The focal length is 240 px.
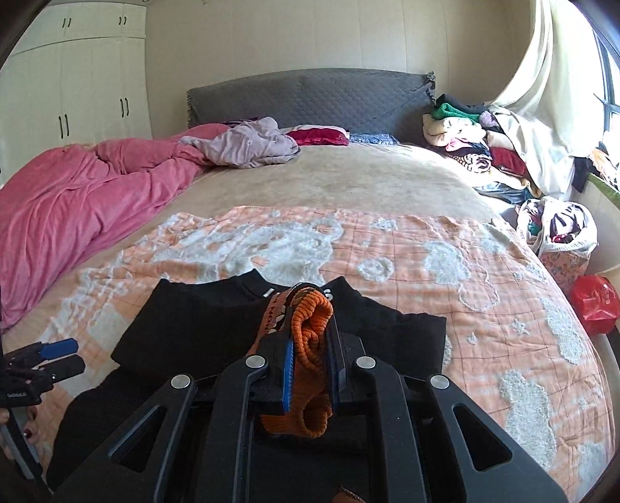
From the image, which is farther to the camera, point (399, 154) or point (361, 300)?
point (399, 154)

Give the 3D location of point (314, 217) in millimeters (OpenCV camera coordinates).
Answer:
(10, -76, 545)

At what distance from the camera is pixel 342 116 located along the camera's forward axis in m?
1.670

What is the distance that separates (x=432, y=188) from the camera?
0.716m

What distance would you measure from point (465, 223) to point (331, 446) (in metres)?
0.560

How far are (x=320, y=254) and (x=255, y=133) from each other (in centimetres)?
87.2

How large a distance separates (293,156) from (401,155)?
0.581 meters

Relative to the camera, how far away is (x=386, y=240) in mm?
461

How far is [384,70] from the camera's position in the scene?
156.3 centimetres

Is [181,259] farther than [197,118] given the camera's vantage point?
No

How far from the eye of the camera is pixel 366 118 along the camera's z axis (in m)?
1.641

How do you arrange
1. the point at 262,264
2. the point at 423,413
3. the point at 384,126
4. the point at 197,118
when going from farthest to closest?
the point at 197,118 > the point at 384,126 > the point at 262,264 > the point at 423,413

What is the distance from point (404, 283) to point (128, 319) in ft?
1.419

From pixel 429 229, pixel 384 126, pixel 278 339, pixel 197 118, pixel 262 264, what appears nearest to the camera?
pixel 278 339

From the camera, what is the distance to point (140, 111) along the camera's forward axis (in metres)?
1.888

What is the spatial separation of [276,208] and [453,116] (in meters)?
1.413

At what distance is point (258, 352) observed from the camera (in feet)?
0.268

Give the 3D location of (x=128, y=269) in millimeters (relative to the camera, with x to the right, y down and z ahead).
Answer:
(-347, 33, 366)

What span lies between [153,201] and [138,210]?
0.071 metres

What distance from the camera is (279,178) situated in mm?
856

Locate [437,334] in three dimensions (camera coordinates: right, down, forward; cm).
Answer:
(14.6, 9.4, 23.7)

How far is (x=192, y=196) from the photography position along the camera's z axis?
0.777 metres
